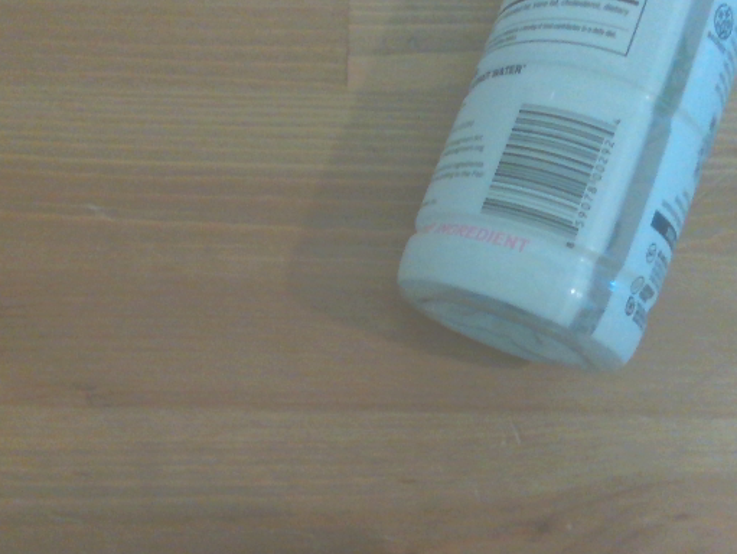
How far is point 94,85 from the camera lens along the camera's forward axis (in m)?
0.228

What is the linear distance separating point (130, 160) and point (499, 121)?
0.314 feet

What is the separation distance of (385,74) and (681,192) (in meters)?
0.081

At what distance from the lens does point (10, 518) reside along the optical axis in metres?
0.210

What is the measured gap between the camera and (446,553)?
0.692 feet

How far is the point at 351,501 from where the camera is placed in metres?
0.212

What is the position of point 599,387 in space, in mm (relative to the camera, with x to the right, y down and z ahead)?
(57, 27, 218)

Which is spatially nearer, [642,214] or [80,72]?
[642,214]

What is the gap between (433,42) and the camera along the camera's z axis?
0.231 m

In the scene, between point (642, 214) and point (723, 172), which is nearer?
point (642, 214)

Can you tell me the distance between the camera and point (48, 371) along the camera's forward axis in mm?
216

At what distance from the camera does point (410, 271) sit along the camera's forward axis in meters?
0.194

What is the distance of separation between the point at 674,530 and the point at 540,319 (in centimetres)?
7.1

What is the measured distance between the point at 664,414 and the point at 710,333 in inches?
0.93

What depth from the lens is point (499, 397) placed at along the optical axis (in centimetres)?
21.7

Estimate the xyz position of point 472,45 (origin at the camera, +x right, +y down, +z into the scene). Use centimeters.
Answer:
(2.7, -6.1, 23.2)

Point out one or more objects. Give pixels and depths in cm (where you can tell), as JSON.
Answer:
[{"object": "water bottle", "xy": [590, 144]}, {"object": "wooden bench", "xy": [130, 290], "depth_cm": 22.0}]
